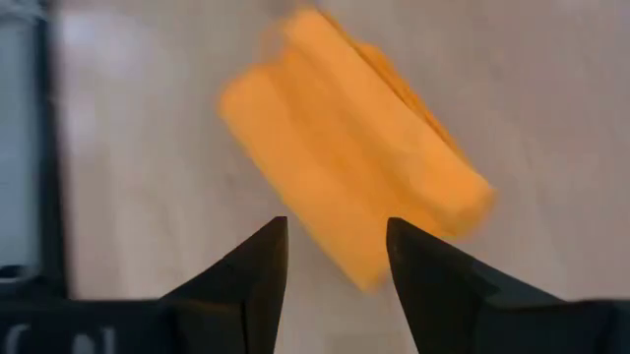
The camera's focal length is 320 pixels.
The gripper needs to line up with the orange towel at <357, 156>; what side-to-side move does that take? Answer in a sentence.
The left/right gap between the gripper fingers and the orange towel measures 1.3 cm right.
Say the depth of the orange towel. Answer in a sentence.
Looking through the camera, the orange towel is about 18.0 cm away.
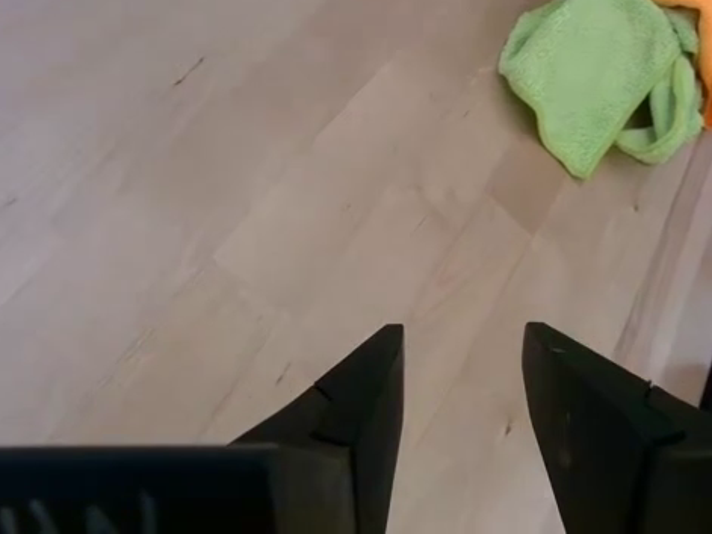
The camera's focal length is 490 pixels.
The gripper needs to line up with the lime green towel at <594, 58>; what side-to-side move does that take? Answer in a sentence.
The left/right gap between the gripper fingers and the lime green towel measures 11.6 cm right.
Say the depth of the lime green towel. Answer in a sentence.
Looking through the camera, the lime green towel is about 34.6 cm away.
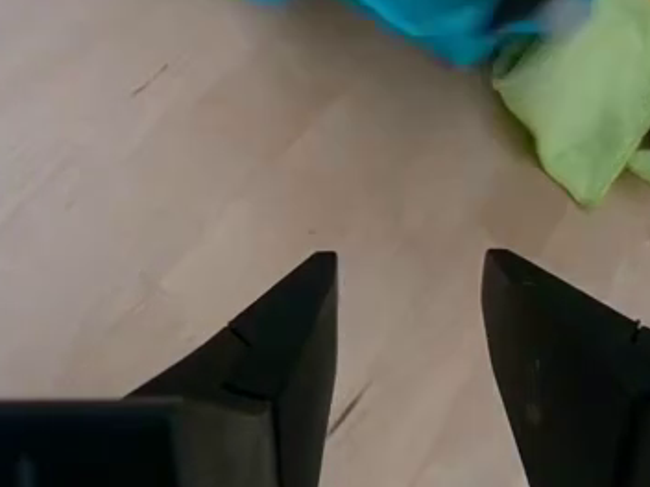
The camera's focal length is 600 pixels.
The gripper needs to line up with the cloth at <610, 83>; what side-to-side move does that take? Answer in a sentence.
The left/right gap between the gripper fingers and the cloth at <610, 83> measures 15.1 cm right.
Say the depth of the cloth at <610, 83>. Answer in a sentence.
Looking through the camera, the cloth at <610, 83> is about 37.2 cm away.
